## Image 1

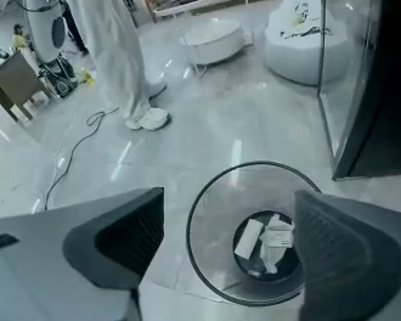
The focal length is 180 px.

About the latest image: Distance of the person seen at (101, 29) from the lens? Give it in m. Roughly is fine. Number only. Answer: 0.59
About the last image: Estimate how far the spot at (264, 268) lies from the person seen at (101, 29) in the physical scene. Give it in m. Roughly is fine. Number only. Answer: 0.99
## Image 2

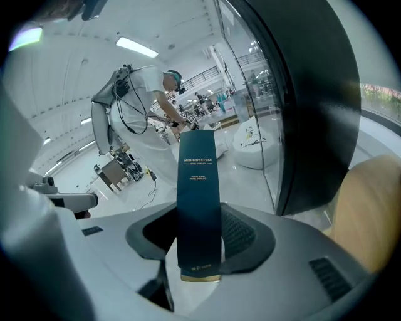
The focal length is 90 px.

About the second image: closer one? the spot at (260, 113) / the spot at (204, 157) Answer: spot at (204, 157)
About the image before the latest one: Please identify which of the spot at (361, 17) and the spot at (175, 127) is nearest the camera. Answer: spot at (361, 17)
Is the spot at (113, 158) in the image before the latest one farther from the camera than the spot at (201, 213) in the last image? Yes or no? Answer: Yes.
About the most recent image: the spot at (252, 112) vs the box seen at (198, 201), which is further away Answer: spot at (252, 112)
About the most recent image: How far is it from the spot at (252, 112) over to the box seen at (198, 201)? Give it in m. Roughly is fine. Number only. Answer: 2.19
